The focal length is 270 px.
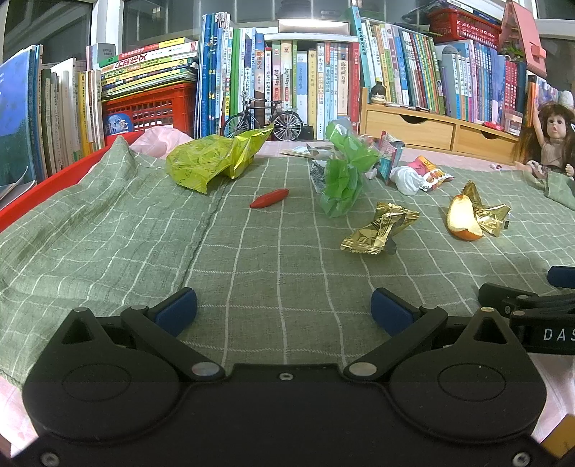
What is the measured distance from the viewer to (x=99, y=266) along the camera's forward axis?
0.169 meters

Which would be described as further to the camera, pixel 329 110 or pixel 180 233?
pixel 329 110

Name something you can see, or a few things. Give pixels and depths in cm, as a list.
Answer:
- yellow-green bag (215, 158): 29.7 cm

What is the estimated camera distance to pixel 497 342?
0.202 feet

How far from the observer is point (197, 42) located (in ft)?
1.438

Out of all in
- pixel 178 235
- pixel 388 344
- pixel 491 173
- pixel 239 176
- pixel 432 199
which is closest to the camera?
pixel 388 344

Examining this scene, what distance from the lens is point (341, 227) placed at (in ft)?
0.749

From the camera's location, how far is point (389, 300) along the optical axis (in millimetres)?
121

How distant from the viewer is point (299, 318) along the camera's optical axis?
143 mm

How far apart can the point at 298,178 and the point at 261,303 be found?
0.691 ft

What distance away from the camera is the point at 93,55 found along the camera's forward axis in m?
0.502

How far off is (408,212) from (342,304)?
3.78 inches

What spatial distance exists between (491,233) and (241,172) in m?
0.297

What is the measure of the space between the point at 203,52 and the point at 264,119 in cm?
20.2

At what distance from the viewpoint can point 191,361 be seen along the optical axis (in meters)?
0.062

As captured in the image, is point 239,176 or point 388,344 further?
point 239,176

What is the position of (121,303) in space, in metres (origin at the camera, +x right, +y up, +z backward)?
(-0.102, -0.047, -0.142)

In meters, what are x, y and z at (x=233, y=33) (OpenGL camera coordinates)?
(-0.106, 0.405, -0.452)
